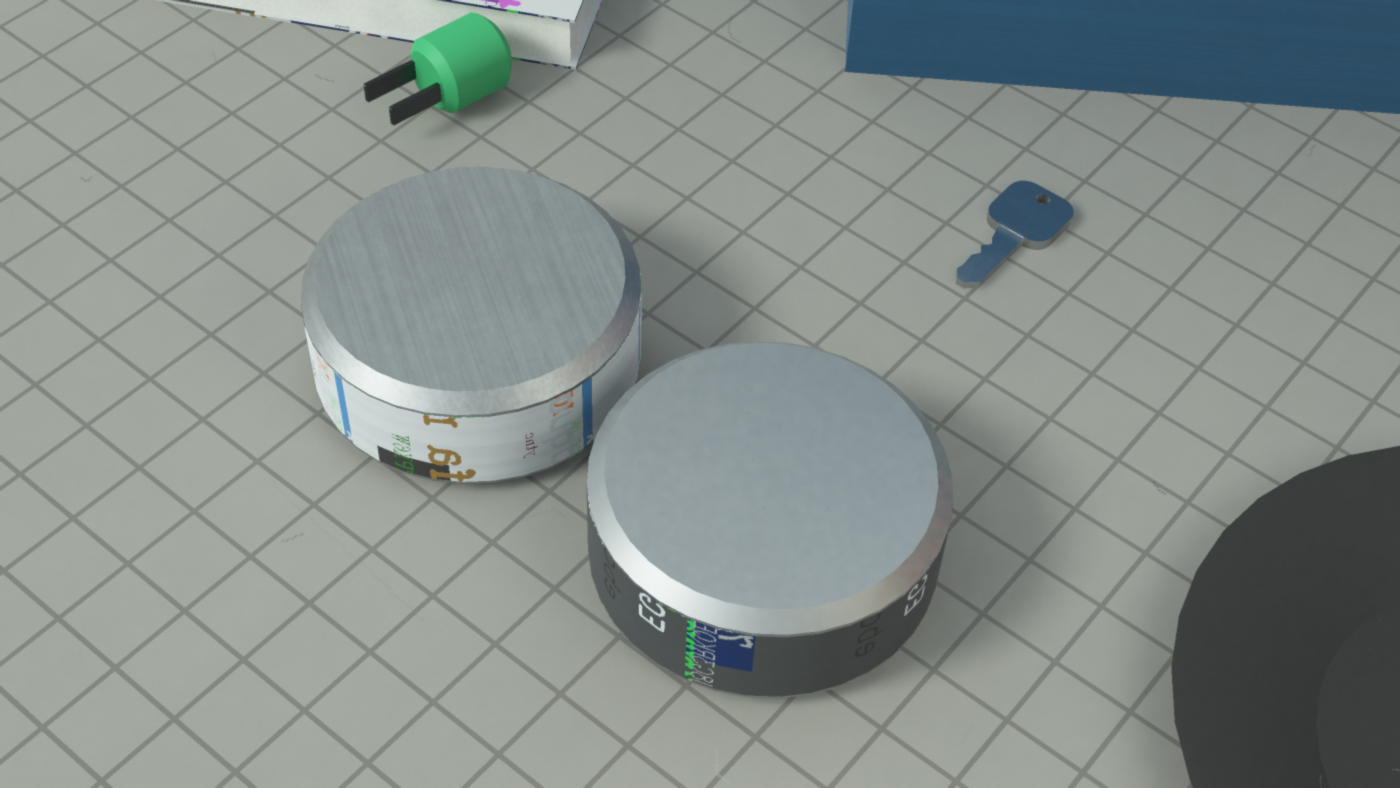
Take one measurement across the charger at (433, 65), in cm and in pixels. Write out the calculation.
Real size: about 2.3 cm
Edge pixels: (419, 37), (456, 110)
Size in pixels = sqrt((456 - 419)^2 + (110 - 37)^2) = 82 px
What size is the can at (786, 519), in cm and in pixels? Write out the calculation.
Real size: about 8.2 cm
Edge pixels: (587, 512), (949, 526)
Size in pixels = sqrt((949 - 587)^2 + (526 - 512)^2) = 362 px
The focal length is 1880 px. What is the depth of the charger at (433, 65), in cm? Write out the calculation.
Depth = focal length * real size / size in pixels = 1880 * 2.3 / 82 = 52.7 cm
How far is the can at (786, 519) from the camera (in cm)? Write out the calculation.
Depth = focal length * real size / size in pixels = 1880 * 8.2 / 362 = 42.6 cm
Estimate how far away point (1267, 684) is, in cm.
42.9
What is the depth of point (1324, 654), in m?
0.44
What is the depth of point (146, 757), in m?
0.42
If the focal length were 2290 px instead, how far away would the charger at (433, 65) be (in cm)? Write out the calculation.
Depth = focal length * real size / size in pixels = 2290 * 2.3 / 82 = 64.2 cm
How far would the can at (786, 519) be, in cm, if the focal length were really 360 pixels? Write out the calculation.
Depth = focal length * real size / size in pixels = 360 * 8.2 / 362 = 8.2 cm
